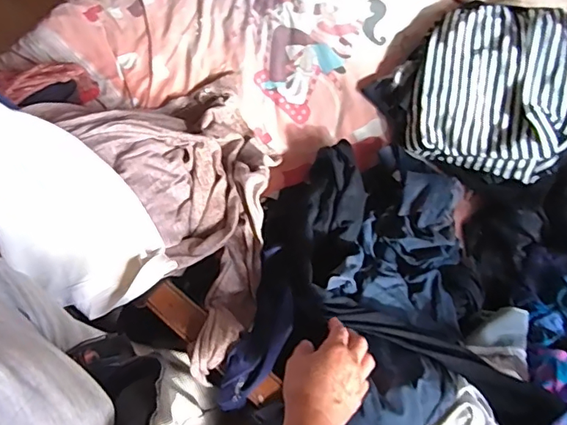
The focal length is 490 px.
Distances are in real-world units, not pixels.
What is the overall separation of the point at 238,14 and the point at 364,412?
29.05 inches

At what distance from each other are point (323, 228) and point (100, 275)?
1.052 ft

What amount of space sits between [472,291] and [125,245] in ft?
1.591

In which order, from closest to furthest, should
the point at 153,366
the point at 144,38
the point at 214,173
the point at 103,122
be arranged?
the point at 153,366 → the point at 103,122 → the point at 214,173 → the point at 144,38

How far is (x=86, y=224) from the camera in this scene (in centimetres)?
58.7

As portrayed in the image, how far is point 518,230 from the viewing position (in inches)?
30.95

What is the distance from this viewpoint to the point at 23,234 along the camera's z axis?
0.542 metres

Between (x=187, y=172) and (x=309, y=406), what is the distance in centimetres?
39.6

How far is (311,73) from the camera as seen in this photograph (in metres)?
0.901

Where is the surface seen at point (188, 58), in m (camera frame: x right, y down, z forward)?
(-0.176, -0.286, 0.906)

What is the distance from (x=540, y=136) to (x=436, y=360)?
385 millimetres

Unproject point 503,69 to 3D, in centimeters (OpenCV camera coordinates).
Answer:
(35.9, -23.5, 82.0)

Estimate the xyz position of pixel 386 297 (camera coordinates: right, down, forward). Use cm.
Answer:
(14.1, 11.6, 68.1)

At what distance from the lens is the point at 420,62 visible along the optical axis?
2.854ft

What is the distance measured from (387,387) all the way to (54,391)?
414 millimetres

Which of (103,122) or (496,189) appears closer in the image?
(103,122)

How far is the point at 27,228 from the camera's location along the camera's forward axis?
0.544m

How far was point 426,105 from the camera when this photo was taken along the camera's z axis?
820 mm

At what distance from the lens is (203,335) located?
61.3cm

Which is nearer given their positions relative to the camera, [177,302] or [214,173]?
[177,302]

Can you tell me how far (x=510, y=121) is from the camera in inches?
31.12

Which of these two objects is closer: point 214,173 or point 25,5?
point 214,173

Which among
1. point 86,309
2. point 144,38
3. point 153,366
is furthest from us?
point 144,38
